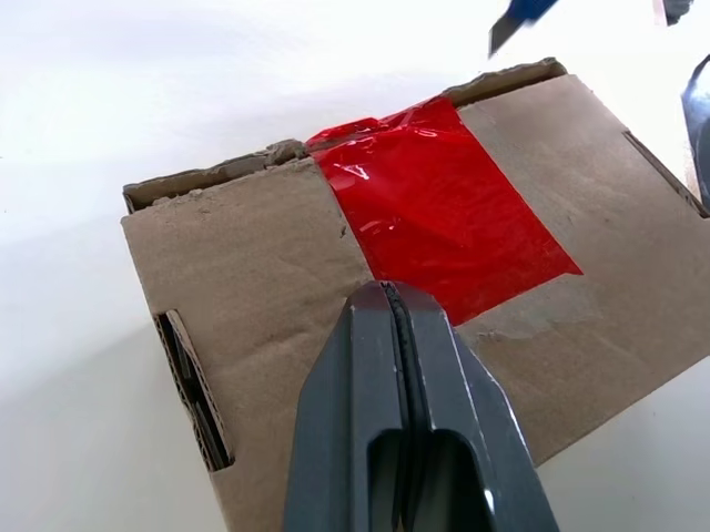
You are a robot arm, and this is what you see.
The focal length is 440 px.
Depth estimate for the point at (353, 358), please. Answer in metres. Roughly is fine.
0.06m or so.
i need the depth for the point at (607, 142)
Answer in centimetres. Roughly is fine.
It's roughly 14cm from the lens.
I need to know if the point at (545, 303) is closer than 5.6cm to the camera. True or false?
False
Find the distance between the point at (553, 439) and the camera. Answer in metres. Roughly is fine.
Roughly 0.10m from the viewpoint.
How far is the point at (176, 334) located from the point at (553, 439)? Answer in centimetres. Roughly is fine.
Estimated: 9cm.
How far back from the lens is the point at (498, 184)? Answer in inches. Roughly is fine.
It's about 5in away.
